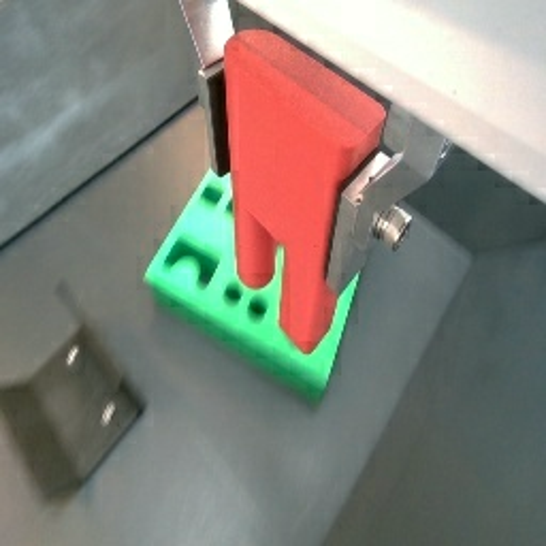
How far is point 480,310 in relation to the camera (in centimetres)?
39.4

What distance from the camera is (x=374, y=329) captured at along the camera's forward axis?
42.1cm

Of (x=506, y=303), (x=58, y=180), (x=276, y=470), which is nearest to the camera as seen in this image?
(x=276, y=470)

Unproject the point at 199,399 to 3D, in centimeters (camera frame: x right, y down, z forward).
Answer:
(-7.7, 10.9, 38.1)

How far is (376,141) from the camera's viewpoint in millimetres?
109

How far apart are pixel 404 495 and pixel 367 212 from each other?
0.887ft

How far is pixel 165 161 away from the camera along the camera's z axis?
0.546 metres

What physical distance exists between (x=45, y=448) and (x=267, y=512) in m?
0.232

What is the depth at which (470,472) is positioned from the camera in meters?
0.279

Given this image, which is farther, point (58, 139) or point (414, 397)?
point (58, 139)

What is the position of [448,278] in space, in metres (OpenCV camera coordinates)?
(0.250, 0.006, 0.454)

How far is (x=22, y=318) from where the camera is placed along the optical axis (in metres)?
0.422

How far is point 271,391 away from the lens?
15.22 inches

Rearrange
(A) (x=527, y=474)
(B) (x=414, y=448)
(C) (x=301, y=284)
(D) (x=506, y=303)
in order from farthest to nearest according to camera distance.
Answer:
(D) (x=506, y=303)
(B) (x=414, y=448)
(A) (x=527, y=474)
(C) (x=301, y=284)

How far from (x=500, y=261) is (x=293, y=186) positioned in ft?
1.378

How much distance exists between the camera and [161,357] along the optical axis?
40.2cm

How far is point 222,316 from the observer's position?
0.370m

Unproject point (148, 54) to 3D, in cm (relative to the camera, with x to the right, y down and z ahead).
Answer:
(-20.3, -28.1, 56.5)

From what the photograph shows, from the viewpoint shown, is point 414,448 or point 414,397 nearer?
point 414,448

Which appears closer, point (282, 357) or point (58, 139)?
point (282, 357)

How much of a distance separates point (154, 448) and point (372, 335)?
10.77 inches

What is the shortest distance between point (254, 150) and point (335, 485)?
0.303 meters

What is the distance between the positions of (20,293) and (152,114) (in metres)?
0.291
